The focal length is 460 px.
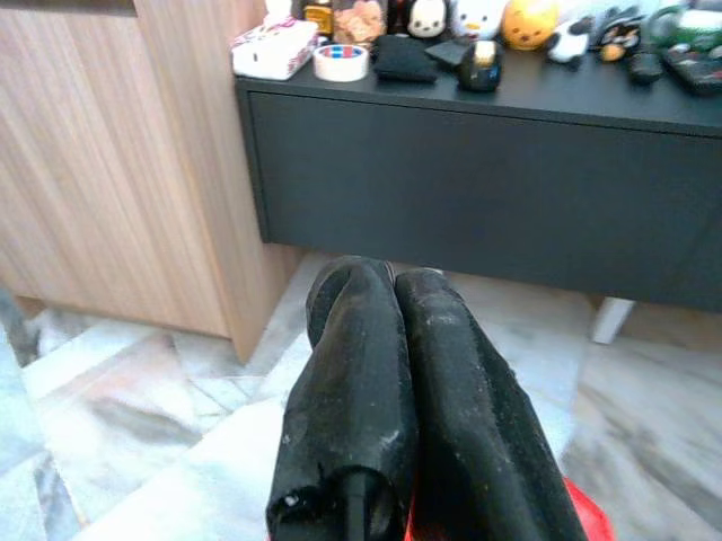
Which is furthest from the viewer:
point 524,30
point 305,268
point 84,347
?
point 305,268

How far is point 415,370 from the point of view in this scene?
63 mm

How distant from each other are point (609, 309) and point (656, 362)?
17.1cm

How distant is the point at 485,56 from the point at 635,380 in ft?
2.375

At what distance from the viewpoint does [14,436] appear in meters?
0.839

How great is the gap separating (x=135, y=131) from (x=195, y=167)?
9.0 centimetres

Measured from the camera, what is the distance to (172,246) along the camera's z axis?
0.766 m

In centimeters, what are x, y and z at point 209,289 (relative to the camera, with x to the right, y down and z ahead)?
(-27.3, 4.8, 81.6)

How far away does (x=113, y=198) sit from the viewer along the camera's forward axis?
725 mm

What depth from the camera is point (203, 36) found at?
0.630m

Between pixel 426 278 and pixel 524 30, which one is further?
pixel 524 30

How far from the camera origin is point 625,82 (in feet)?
2.419

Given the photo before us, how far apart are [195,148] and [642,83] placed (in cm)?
71.6

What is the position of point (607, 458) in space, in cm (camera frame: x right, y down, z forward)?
(45.2, 35.8, 81.6)

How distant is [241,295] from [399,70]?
0.501 meters

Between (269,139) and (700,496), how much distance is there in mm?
958

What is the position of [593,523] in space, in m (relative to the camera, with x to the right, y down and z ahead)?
(0.178, 0.198, 0.339)

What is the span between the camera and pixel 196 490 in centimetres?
77.1

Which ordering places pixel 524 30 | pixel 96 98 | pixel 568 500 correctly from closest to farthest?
pixel 568 500
pixel 96 98
pixel 524 30

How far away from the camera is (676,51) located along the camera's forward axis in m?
0.820

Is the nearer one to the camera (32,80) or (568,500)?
(568,500)

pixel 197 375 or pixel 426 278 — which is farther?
pixel 197 375

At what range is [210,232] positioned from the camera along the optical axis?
73.3 centimetres
